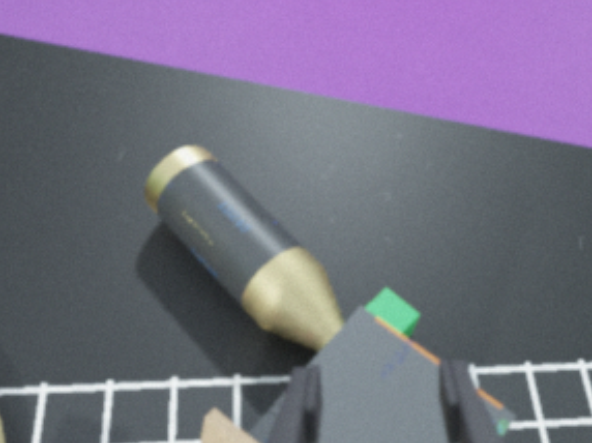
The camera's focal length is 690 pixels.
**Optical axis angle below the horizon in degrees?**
55

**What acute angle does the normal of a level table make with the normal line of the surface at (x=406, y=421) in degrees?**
0

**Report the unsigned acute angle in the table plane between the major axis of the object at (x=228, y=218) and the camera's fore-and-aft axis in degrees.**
43

